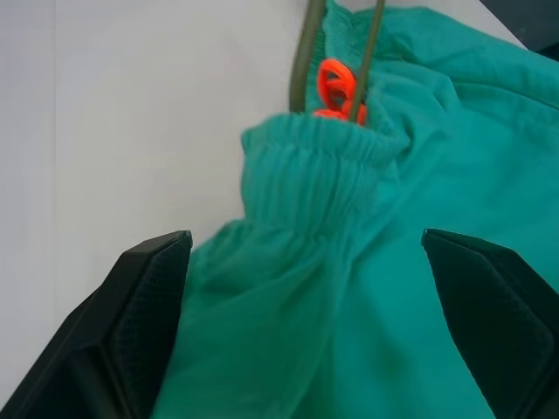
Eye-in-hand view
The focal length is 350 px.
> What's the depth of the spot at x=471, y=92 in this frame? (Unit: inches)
8 inches.
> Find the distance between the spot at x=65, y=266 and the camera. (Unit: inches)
10 inches.
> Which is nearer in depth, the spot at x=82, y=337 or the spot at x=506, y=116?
The spot at x=82, y=337.
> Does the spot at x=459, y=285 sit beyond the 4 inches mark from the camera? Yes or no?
No.
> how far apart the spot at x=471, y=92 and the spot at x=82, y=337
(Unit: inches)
8 inches.
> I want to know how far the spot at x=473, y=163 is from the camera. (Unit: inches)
7 inches.
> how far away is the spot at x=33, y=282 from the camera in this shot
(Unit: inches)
10 inches.
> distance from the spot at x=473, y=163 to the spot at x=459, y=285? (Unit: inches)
5 inches.
